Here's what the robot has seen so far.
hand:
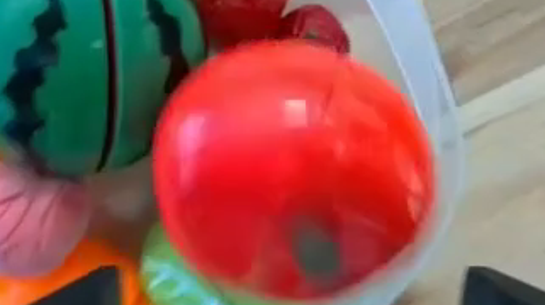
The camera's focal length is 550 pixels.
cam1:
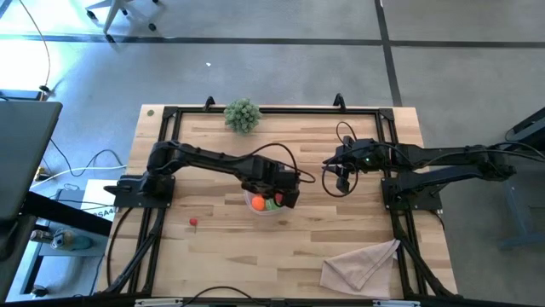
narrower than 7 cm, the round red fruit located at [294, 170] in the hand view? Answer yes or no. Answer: Yes.
